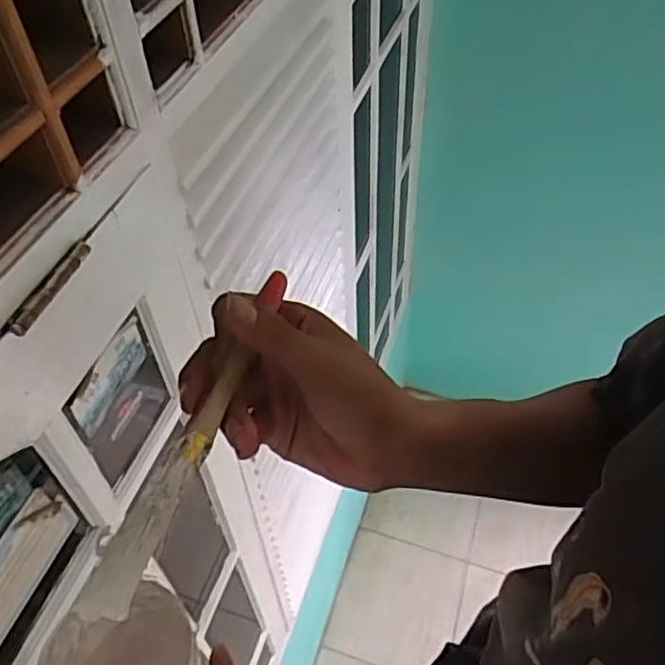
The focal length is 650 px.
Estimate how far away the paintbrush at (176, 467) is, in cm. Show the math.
Edges: (245, 346), (92, 619)
Actual size parallel to the image plane ≈ 13.3 cm
Size in the image = √((245 - 92)² + (619 - 346)²) = 313 px
Depth = focal length × actual size / size in the image = 650 × 13.3 / 313 = 27.6 cm
